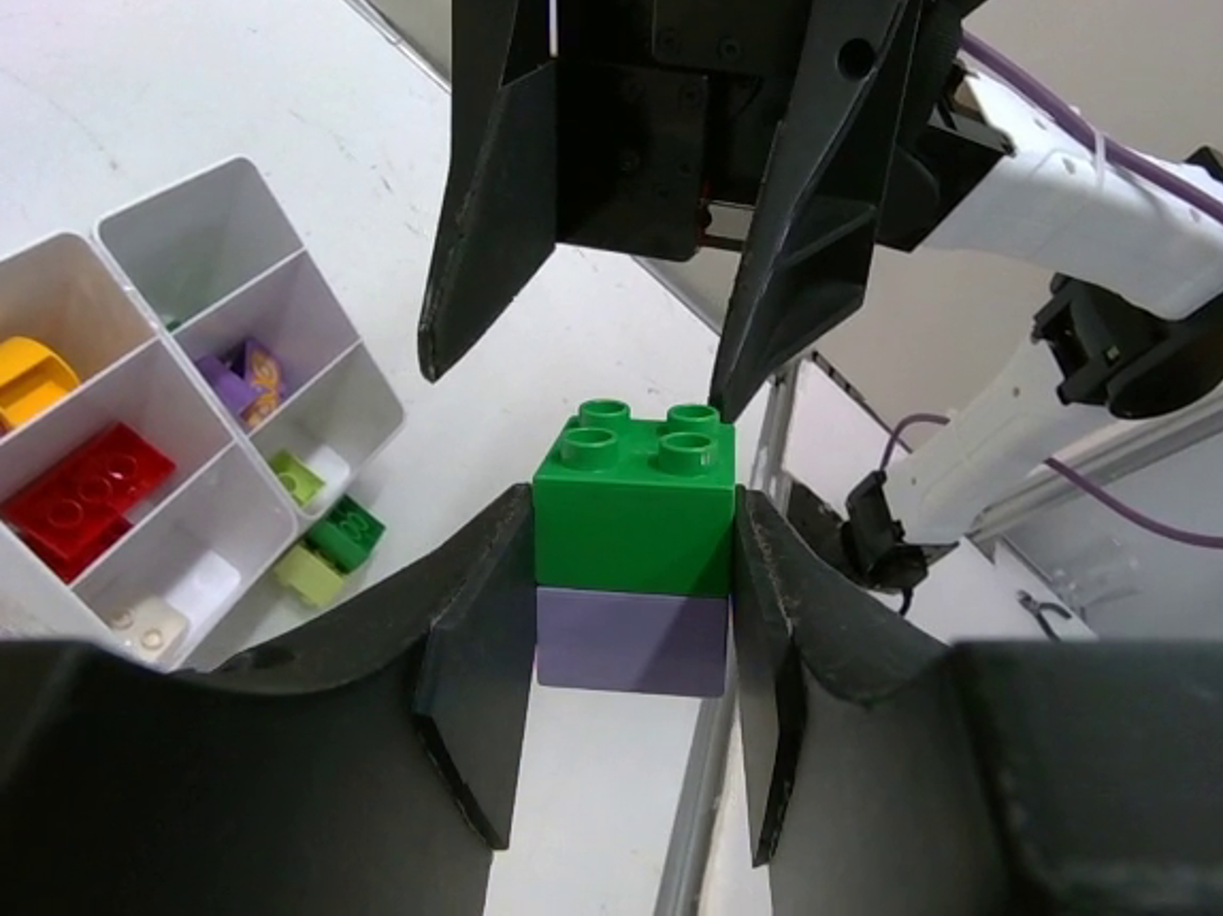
If the purple brick at (655, 644) were nudged slightly to the left in the image, would the gap between it and the red lego at (69, 512) in the photo shrink?
Answer:
Yes.
Measuring each object's horizontal distance from the right edge of the image, which is farther, the red lego at (69, 512) or the purple brick at (655, 644)?
Answer:
The red lego.
Using a depth slice that isolates whichever of the purple brick at (655, 644) and the red lego at (69, 512) is nearer, would the slice exclude the red lego at (69, 512)?
Answer:
Yes.
